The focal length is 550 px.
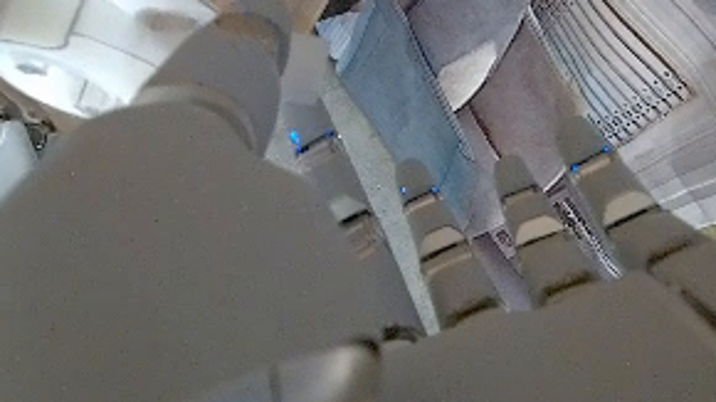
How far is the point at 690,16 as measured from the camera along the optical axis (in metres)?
0.499

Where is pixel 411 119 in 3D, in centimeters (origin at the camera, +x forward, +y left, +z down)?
(88.6, -8.8, -12.3)

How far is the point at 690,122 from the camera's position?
550 mm

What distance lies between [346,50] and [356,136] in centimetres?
14.4

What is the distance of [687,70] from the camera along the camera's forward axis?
529mm

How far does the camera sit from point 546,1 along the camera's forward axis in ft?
1.984

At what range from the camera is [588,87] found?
61.3 centimetres

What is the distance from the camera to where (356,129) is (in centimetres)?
99.3

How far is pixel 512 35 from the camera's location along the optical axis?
0.671m

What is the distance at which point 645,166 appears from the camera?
0.617m

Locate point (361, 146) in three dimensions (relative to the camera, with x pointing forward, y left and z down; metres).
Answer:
(0.987, -0.009, -0.091)

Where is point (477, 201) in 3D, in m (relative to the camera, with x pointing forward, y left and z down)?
(0.840, -0.186, -0.001)

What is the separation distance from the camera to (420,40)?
0.762 metres
